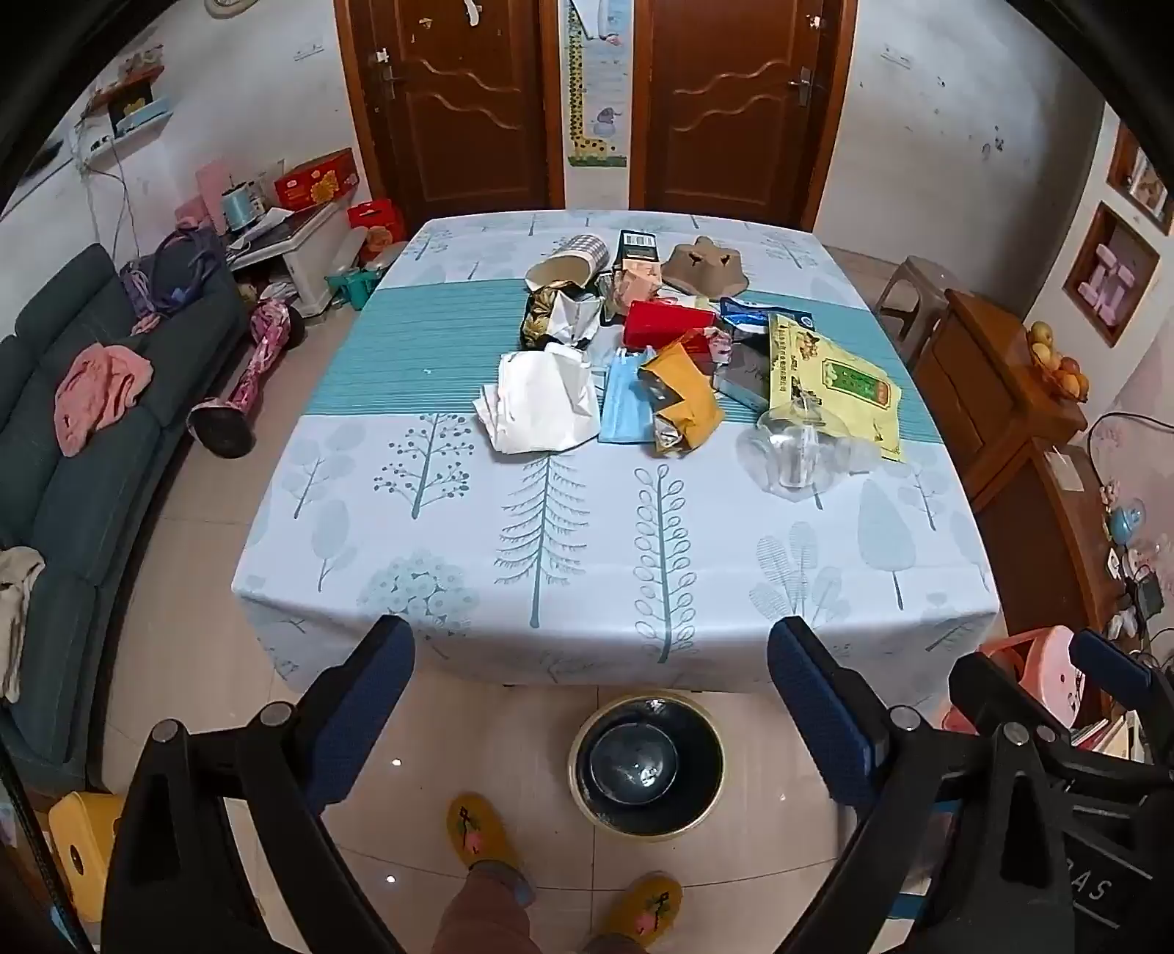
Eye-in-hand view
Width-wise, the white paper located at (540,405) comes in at 10.2 cm.
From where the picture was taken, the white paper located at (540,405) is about 36.4 cm away.
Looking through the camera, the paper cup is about 44.6 cm away.
